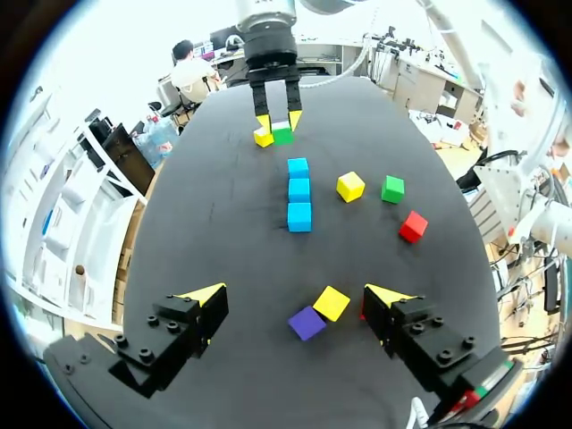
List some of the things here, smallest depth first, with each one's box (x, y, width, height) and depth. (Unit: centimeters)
1. purple cube: [288, 307, 38, 34]; 17.7 cm
2. yellow cube: [313, 286, 37, 36]; 18.6 cm
3. red cube: [400, 211, 28, 32]; 22.4 cm
4. blue cube: [288, 203, 24, 29]; 24.3 cm
5. yellow cube: [336, 172, 30, 31]; 26.2 cm
6. blue cube: [289, 179, 21, 24]; 26.8 cm
7. blue cube: [288, 158, 21, 21]; 28.9 cm
8. yellow cube: [254, 127, 20, 20]; 35.1 cm
9. office chair: [147, 87, 53, 38]; 154.9 cm

